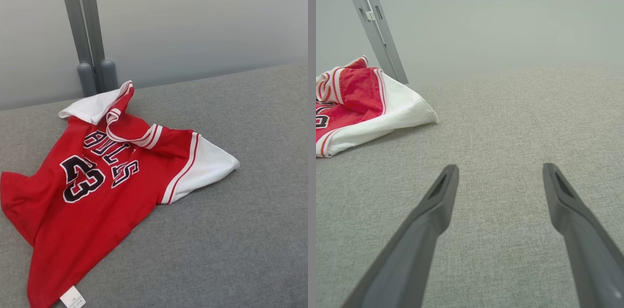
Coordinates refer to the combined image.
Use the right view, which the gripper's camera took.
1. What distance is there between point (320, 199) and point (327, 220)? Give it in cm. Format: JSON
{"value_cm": 3}
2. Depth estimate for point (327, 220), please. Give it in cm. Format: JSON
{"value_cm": 21}
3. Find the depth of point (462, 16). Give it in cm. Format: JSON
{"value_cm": 65}
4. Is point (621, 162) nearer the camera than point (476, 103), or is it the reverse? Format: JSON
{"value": "point (621, 162)"}
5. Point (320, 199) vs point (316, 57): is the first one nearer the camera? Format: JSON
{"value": true}
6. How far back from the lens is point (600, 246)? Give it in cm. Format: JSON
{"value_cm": 6}
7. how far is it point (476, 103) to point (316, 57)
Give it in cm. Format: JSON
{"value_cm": 70}
